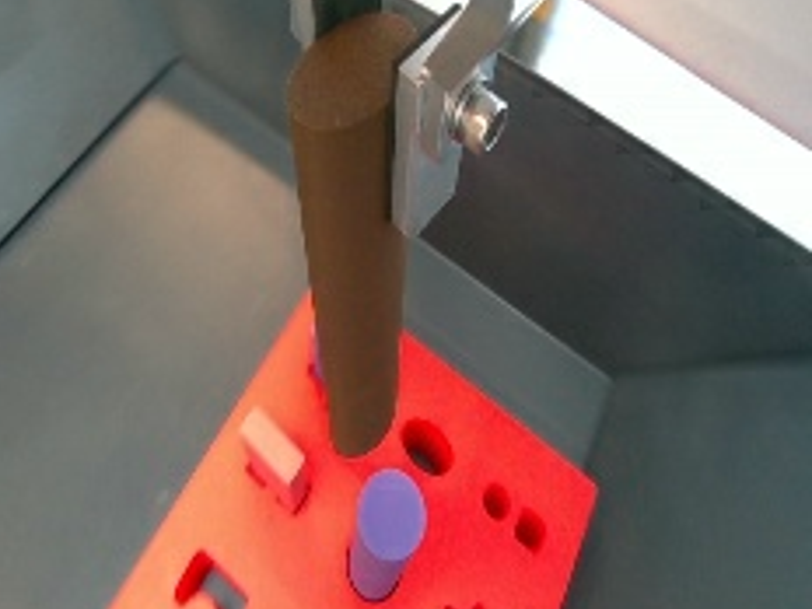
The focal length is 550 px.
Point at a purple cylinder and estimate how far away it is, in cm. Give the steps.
Location: (390, 526)
Edges: (357, 531), (423, 541)
Apparent size = √((423 - 357)² + (541 - 531)²) = 67 px
Physical size ≈ 3.1 cm
Depth = focal length · physical size / apparent size = 550 · 3.1 / 67 = 25.4 cm
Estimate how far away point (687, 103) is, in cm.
39.5
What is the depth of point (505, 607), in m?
0.340
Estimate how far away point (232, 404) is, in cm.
43.4
